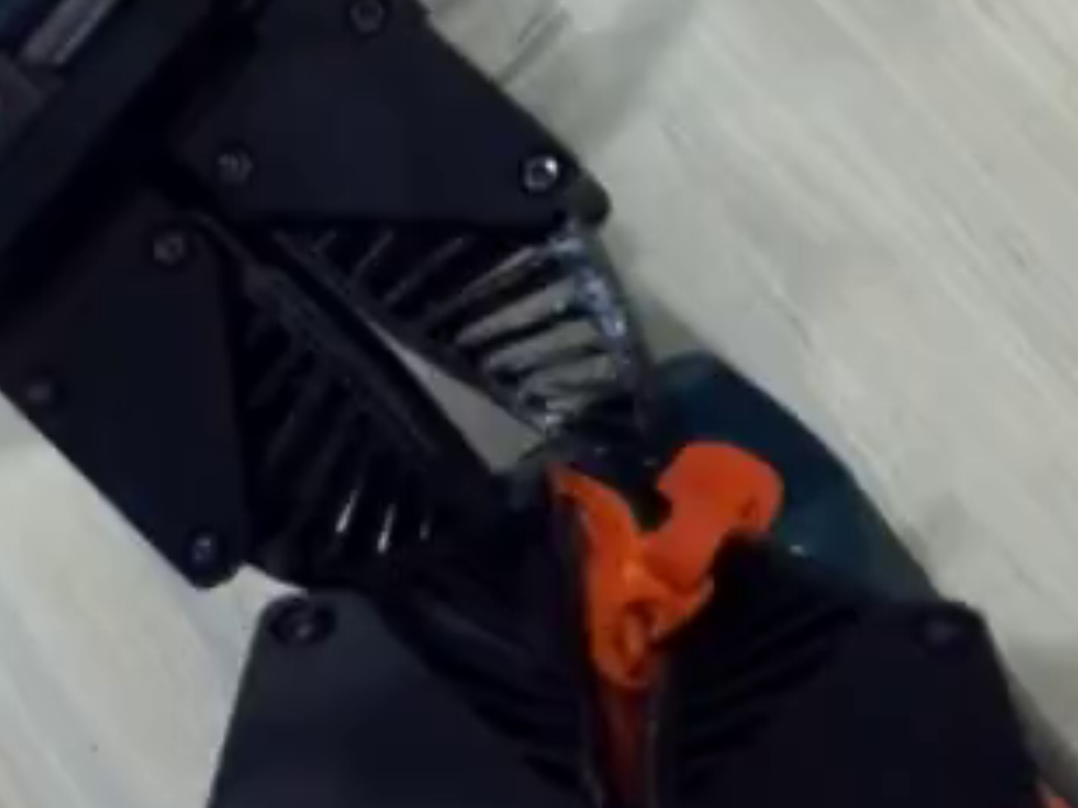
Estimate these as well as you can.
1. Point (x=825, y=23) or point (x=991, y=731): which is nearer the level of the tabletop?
point (x=825, y=23)
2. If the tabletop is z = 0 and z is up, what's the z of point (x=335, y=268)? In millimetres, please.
approx. 188 mm
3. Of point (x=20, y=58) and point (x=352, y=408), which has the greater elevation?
point (x=20, y=58)
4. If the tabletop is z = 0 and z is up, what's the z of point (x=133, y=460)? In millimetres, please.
approx. 189 mm
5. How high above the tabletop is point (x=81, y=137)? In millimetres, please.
approx. 209 mm
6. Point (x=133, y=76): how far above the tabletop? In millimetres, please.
approx. 210 mm
